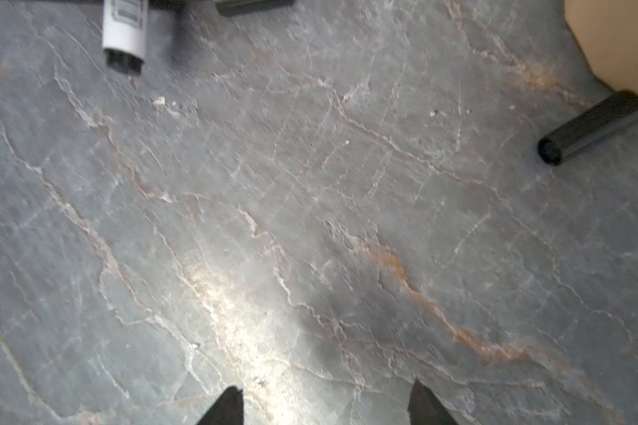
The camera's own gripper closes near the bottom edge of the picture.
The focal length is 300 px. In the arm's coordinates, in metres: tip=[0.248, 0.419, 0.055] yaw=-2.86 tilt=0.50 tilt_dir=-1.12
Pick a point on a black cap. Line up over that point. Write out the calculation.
Black cap: pixel (126, 63)
Spot straight below the gripper: (330, 353)
Gap right in the image ≈ -0.080 m
Gap up in the image ≈ 0.114 m
Image right, in the arm's axes = (cos(yaw), sin(yaw)) = (cos(-2.86), sin(-2.86)) = (-0.961, -0.278)
Image up, in the arm's axes = (-sin(yaw), cos(yaw)) = (0.278, -0.961)
Move = gap right × image right + gap up × image up = -0.080 × (-0.961, -0.278) + 0.114 × (0.278, -0.961) = (0.109, -0.087) m
Goal = tip + move = (0.248, 0.419) + (0.109, -0.087) = (0.357, 0.332) m
Distance to move = √(0.109² + (-0.087)²) = 0.139 m
Lined up already (within 0.02 m)? 0.139 ≥ 0.02, so no
